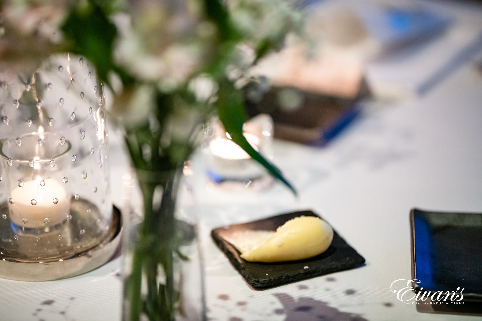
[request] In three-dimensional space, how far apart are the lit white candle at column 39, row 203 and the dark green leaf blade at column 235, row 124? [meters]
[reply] 0.195 m.
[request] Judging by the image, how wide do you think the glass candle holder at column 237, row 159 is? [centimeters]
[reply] 7.7 cm.
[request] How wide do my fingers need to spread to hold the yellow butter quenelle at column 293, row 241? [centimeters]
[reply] 3.1 cm.
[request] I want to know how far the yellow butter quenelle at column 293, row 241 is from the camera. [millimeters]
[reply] 551 mm.
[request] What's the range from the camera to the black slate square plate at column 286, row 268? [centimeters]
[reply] 55.3 cm.
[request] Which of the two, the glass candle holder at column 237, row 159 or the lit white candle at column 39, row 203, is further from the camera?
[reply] The glass candle holder.
